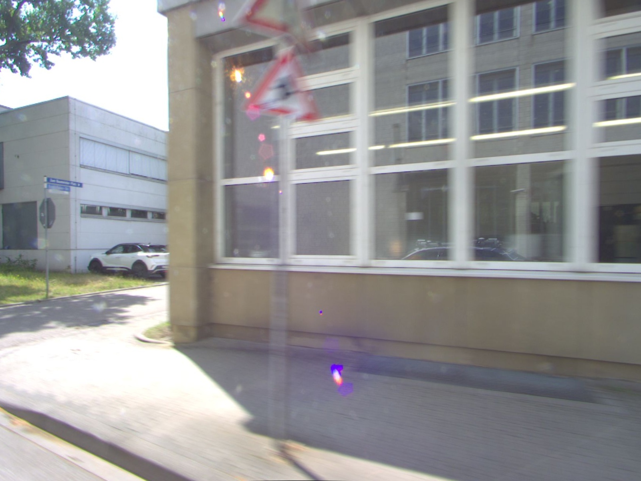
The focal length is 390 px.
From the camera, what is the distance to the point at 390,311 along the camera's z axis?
16.0 feet

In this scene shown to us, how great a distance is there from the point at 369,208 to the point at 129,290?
10212 millimetres

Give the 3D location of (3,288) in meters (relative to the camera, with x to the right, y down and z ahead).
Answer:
(-9.71, 1.41, 11.47)

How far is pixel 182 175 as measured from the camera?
5659mm

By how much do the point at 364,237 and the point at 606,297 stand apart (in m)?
2.59

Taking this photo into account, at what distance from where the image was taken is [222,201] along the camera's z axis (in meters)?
6.03

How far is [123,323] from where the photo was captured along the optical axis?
748 cm

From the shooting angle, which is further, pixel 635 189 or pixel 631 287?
pixel 635 189

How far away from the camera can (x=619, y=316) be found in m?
4.09

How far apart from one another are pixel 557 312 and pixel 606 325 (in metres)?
0.42

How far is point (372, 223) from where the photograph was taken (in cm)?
517

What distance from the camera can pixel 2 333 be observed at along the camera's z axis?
21.1ft

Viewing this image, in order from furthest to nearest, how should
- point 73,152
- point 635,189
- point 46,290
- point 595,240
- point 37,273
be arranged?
1. point 73,152
2. point 37,273
3. point 46,290
4. point 635,189
5. point 595,240

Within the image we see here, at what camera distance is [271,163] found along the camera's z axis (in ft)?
26.3

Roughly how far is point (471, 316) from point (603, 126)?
232cm

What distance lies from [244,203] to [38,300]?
7.87 metres

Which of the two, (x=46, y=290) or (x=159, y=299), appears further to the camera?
(x=46, y=290)

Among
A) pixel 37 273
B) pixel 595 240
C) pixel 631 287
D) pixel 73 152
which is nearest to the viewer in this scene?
pixel 631 287

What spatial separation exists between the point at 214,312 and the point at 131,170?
17759 mm

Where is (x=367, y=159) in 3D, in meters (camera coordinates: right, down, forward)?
(0.59, -0.99, 5.12)

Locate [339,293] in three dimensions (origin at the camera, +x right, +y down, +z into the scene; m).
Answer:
(0.25, 0.66, 5.15)

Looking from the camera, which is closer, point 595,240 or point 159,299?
point 595,240

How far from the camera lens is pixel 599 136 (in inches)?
171
